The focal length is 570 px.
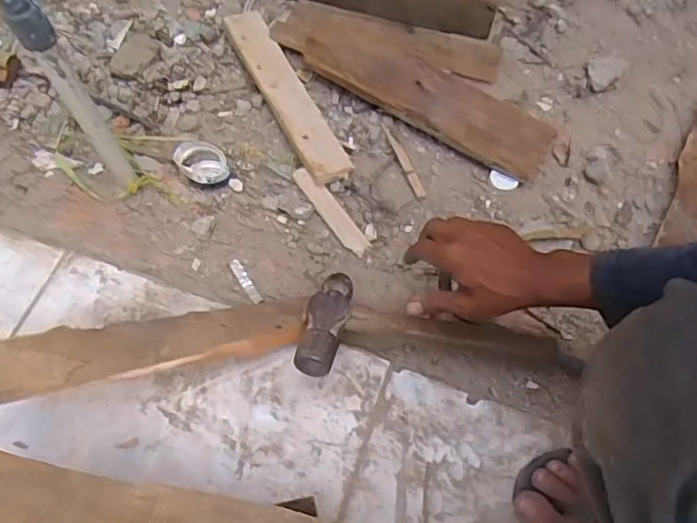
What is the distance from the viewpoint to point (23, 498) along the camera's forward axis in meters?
0.443

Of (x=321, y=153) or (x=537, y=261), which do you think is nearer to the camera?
(x=537, y=261)

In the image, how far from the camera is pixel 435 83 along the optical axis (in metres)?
0.821

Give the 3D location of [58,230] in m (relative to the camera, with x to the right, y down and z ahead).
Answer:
(-0.352, -0.037, 0.693)

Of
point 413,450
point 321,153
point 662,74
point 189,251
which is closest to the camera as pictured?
point 413,450

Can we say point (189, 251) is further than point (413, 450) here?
Yes

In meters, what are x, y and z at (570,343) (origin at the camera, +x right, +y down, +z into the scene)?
(0.248, 0.092, 0.636)

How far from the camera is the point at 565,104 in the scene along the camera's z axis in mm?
840

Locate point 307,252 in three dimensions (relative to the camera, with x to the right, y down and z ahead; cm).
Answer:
(-5.1, -1.1, 71.5)

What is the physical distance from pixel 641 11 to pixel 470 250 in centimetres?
67.6

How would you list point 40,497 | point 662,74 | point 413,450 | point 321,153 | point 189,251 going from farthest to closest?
1. point 662,74
2. point 321,153
3. point 189,251
4. point 413,450
5. point 40,497

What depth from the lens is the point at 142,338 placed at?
55.5cm

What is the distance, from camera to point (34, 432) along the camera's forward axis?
22.90 inches

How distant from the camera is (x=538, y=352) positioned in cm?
58.2

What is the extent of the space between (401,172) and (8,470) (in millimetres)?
565

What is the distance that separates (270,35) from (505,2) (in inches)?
15.30

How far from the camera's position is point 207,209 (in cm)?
74.3

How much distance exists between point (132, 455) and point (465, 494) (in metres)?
0.329

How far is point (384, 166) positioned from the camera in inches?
31.56

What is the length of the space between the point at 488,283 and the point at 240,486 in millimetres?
306

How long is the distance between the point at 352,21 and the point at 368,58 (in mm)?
117

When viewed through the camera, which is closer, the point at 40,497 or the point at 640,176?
the point at 40,497

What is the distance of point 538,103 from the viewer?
0.840m
